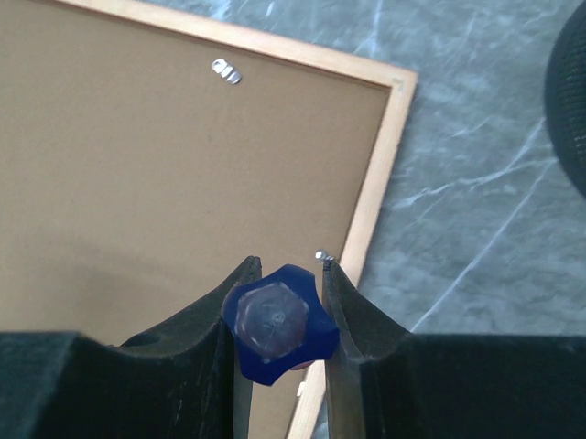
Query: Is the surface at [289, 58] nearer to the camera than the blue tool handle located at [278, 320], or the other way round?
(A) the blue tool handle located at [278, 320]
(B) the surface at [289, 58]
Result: A
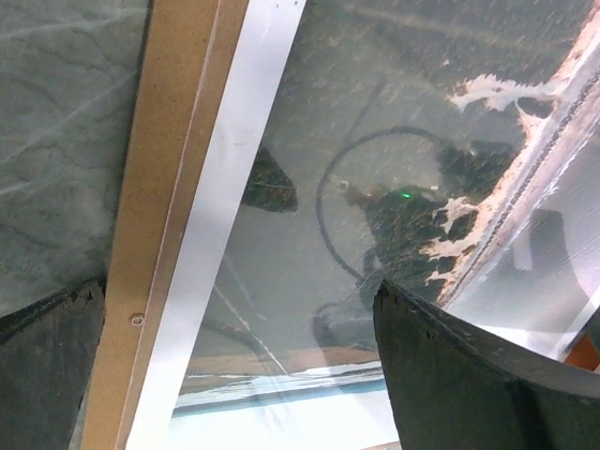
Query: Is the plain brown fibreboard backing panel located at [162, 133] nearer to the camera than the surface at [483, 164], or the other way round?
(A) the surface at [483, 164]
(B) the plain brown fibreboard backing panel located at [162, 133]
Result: B
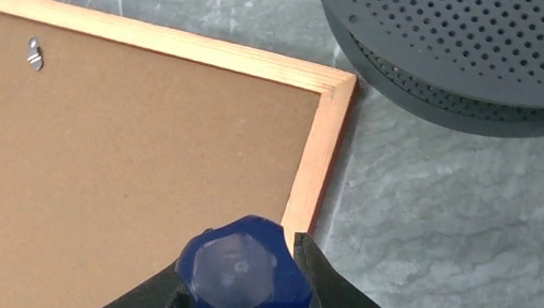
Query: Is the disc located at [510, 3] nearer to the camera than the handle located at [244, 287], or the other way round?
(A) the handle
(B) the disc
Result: A
